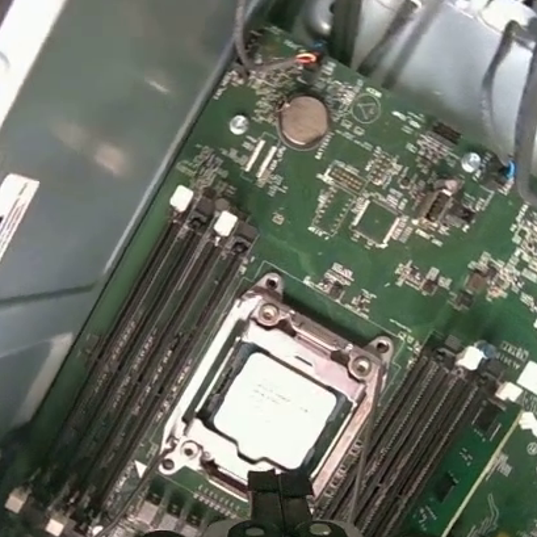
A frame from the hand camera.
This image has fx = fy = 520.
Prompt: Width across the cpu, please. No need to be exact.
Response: ~2 inches

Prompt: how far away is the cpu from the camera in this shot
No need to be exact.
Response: ~9 inches

